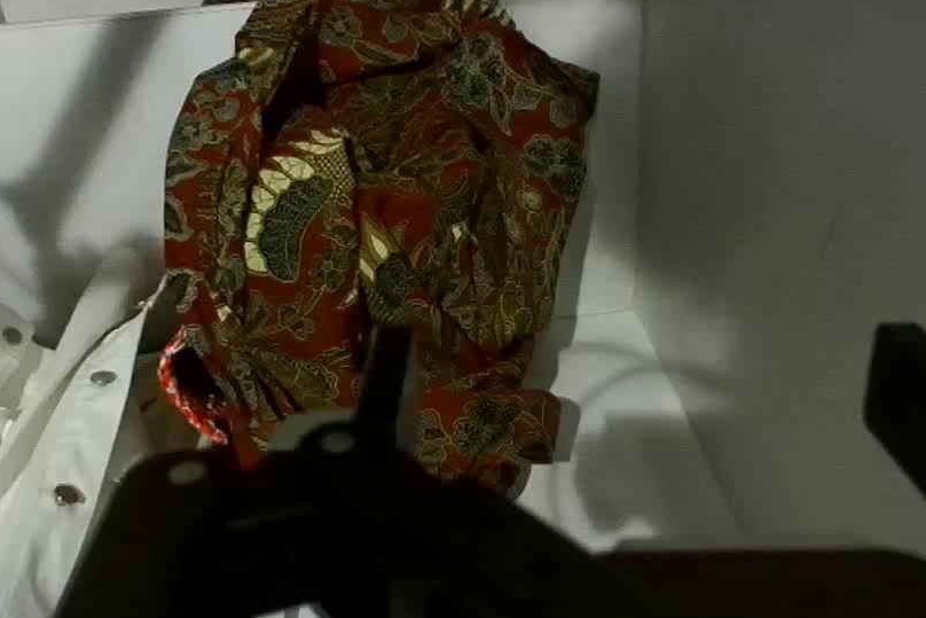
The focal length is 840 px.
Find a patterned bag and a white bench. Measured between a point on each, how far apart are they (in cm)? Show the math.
Patterned bag: at (432, 225), depth ≈ 64.8 cm
White bench: at (55, 120), depth ≈ 80.2 cm
Gap in the image plane ≈ 38.4 cm
Depth gap = 80.2 - 64.8 = 15.4 cm
Straight-line distance = sqrt(gap in the image plane^2 + depth gap^2) = sqrt(38.4^2 + 15.4^2) = 41.4 cm
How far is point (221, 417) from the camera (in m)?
0.63
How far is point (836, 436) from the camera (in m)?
0.55
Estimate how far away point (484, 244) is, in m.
0.67
